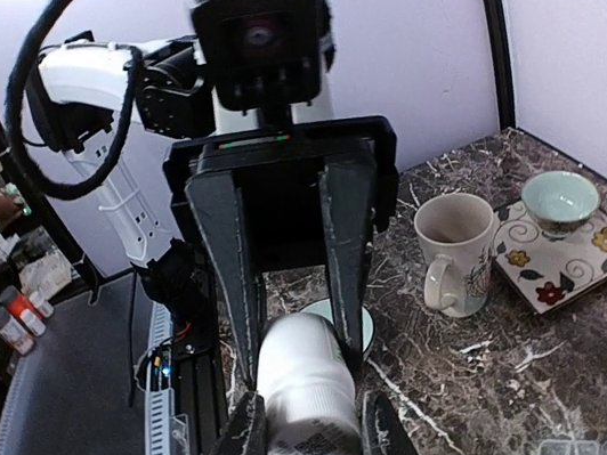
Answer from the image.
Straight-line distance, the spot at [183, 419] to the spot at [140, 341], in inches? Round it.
~8 inches

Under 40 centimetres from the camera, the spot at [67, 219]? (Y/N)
N

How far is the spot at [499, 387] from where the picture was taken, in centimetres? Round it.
~37 centimetres

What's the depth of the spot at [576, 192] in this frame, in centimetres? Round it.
~48 centimetres

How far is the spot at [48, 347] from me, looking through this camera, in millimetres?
~669 millimetres

